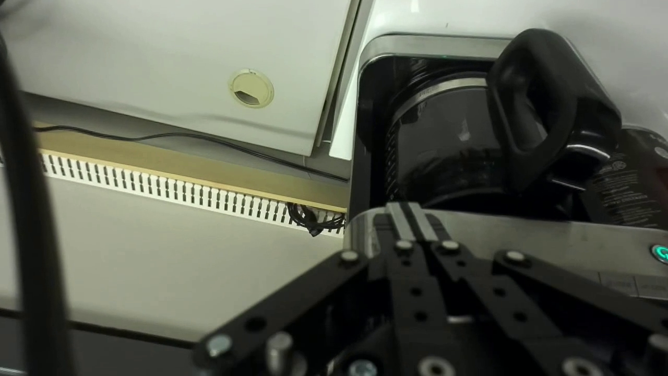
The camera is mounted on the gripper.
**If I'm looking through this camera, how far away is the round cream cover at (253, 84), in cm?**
about 61.7 centimetres

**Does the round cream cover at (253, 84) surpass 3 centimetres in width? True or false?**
true

